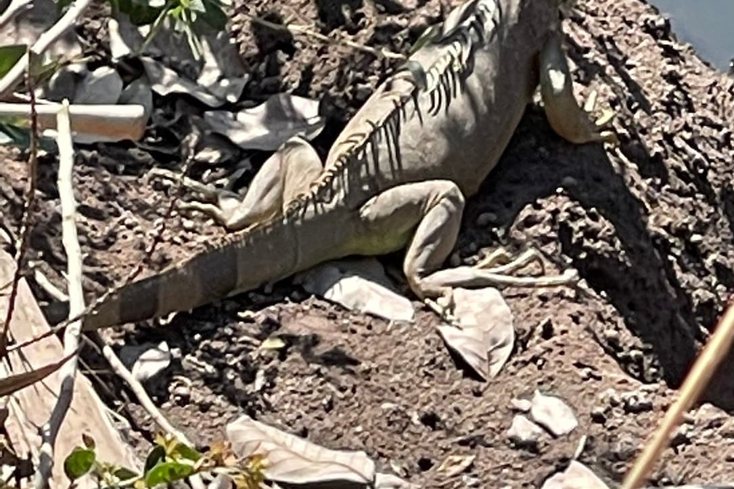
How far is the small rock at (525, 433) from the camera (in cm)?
298.6
